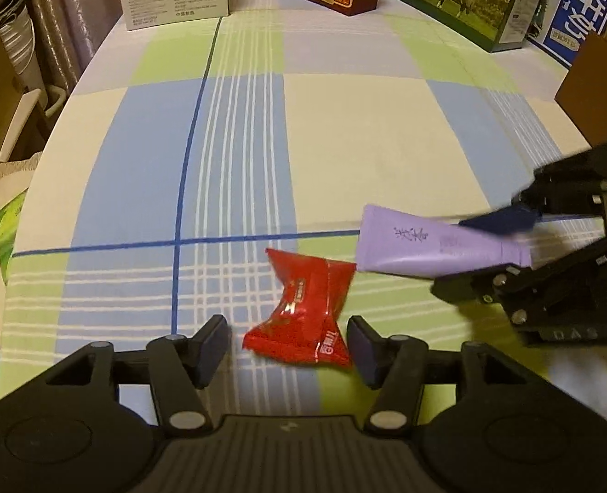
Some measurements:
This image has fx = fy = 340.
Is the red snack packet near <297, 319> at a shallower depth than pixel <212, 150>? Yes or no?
Yes.
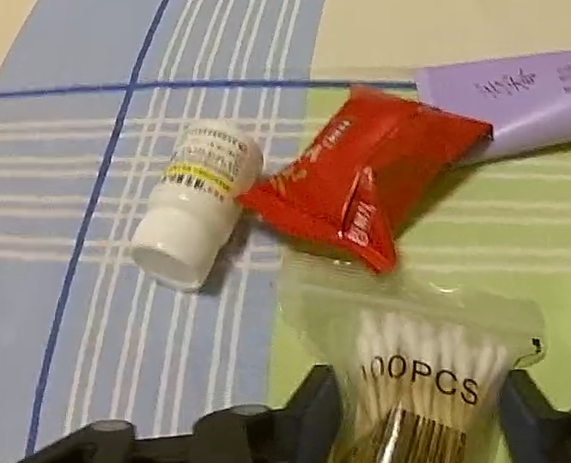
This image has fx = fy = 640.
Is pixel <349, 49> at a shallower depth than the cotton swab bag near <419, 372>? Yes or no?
No.
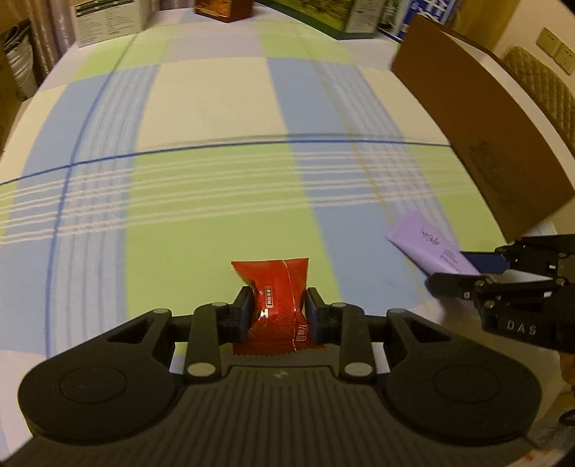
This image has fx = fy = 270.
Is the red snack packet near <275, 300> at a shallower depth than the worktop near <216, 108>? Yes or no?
Yes.
